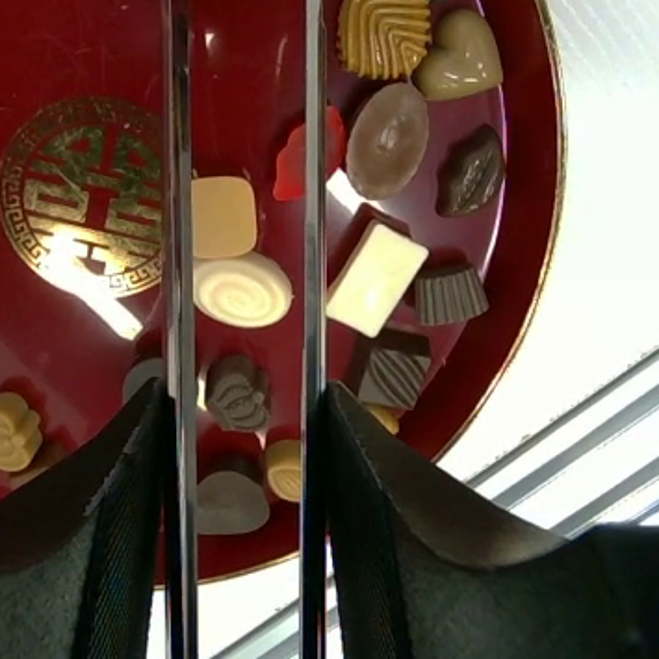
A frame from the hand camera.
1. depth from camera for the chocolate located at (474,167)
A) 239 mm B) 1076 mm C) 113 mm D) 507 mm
A
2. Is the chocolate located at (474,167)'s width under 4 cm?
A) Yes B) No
A
